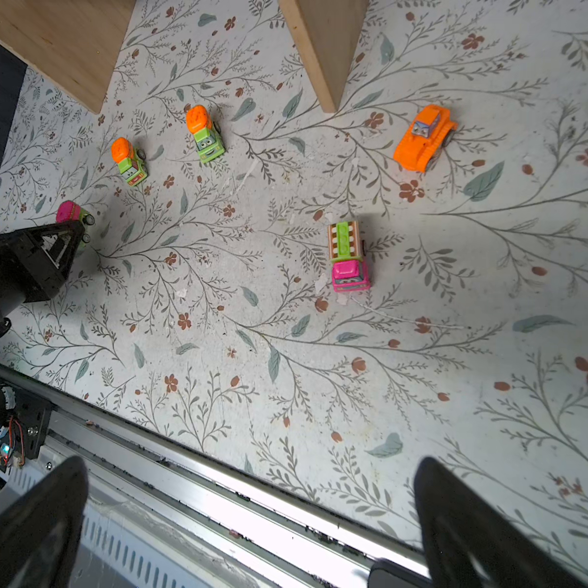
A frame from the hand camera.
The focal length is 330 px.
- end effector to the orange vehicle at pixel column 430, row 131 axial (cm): 21
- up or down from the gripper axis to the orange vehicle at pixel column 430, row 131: up
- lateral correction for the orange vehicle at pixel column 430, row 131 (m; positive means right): +0.14
